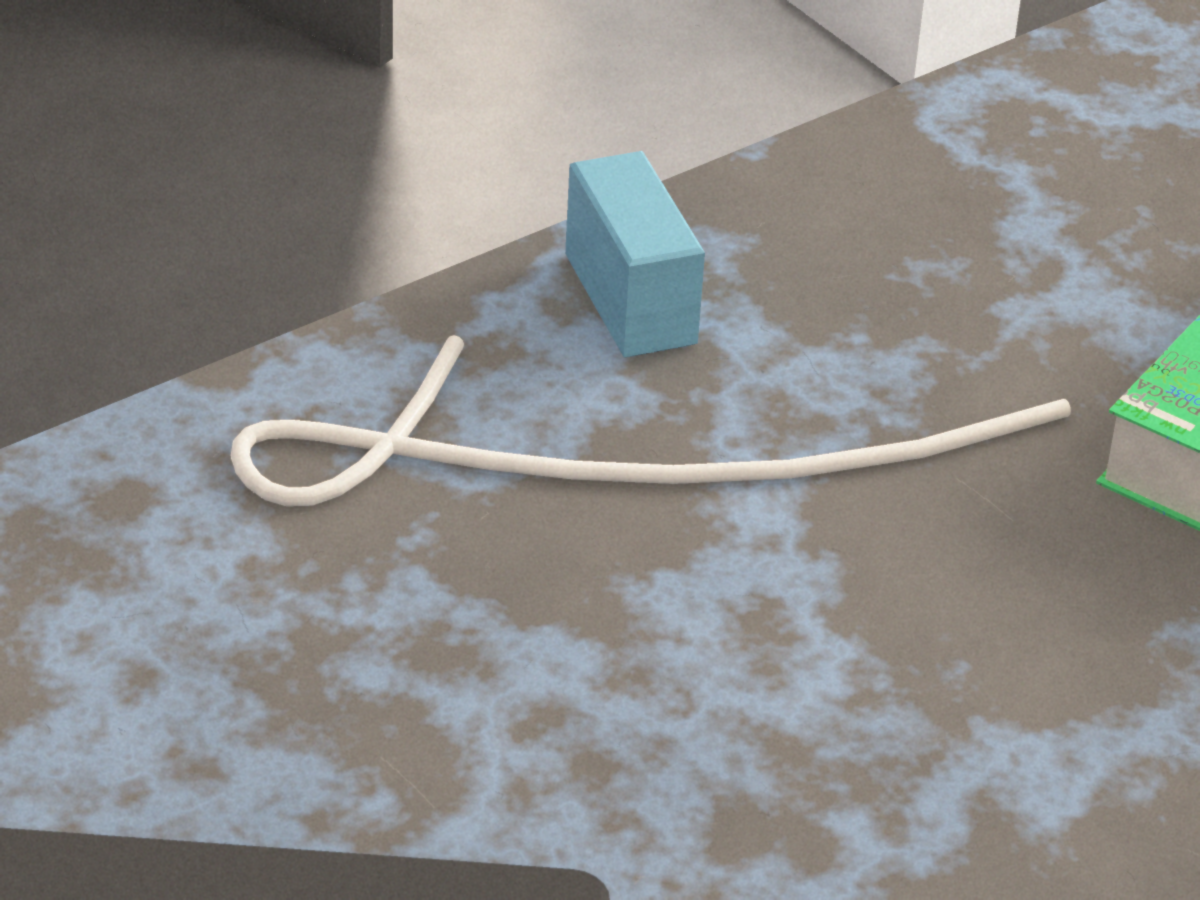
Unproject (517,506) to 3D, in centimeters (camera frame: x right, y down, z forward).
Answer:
(-2.1, 1.4, 88.3)

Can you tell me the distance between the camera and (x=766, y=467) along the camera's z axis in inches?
35.11

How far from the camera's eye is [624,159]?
944mm

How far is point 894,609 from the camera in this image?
0.859 m

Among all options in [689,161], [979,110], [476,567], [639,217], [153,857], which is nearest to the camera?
[153,857]

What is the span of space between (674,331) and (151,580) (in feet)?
0.538

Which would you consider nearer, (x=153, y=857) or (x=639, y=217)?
(x=153, y=857)

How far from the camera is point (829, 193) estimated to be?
3.258 feet

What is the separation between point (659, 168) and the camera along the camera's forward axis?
7.698 ft

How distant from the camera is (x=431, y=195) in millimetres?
2311

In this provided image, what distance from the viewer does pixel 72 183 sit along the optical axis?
230.3cm

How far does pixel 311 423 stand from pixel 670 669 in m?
0.124

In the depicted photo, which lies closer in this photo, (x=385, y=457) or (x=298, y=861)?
(x=298, y=861)

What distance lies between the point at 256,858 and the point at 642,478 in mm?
170

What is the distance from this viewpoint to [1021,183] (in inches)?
39.41

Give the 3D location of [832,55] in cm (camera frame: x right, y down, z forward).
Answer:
(16.6, -28.1, 246.1)

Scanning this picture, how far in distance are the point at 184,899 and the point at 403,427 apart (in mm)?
178

